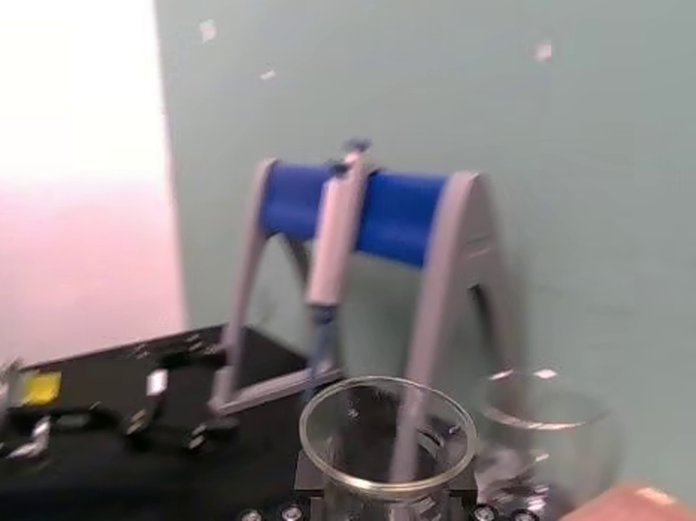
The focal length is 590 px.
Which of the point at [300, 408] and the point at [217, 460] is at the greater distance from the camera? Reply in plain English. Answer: The point at [300, 408] lies farther out.
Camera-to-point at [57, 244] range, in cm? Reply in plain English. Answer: Depth: 103.6 cm.
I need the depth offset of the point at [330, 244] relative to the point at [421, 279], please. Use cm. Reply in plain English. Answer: Looks like -12.0 cm.
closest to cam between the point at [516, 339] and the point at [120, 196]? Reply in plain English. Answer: The point at [516, 339], it seems.
